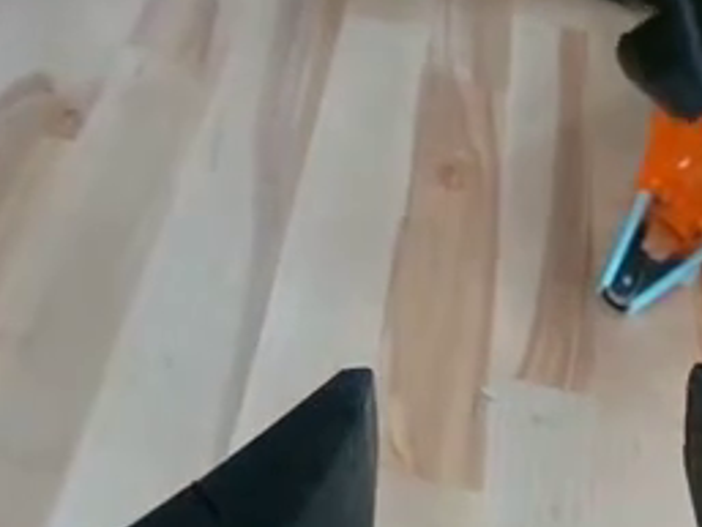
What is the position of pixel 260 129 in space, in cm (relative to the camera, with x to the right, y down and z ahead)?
(-3.8, -5.8, 39.5)

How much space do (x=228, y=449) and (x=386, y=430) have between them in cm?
5.5

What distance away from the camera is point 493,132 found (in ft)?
1.382

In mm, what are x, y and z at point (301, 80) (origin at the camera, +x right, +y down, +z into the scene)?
(-22, -85, 420)

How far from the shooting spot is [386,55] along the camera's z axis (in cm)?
44.2

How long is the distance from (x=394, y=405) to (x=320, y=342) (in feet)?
0.119

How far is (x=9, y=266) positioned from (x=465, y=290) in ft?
0.556

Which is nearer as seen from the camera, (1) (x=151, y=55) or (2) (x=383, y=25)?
(1) (x=151, y=55)

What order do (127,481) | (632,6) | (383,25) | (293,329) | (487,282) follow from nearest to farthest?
(127,481)
(293,329)
(487,282)
(383,25)
(632,6)

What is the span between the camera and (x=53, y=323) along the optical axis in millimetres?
321

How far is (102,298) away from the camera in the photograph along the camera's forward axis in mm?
330

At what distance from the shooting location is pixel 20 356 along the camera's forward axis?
312 mm

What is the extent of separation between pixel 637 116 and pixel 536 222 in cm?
10.7

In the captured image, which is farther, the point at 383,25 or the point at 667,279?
the point at 383,25

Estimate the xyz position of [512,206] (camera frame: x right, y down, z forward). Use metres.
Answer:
(0.073, -0.026, 0.394)

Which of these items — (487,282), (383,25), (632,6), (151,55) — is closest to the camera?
(487,282)

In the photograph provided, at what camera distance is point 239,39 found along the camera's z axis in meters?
0.429

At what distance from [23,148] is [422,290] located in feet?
0.542

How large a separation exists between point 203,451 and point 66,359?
0.057 m

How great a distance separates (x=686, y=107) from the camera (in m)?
0.312

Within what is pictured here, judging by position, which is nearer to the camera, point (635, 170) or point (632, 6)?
point (635, 170)

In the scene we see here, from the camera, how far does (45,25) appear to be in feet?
1.344

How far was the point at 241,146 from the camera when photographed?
0.387 m
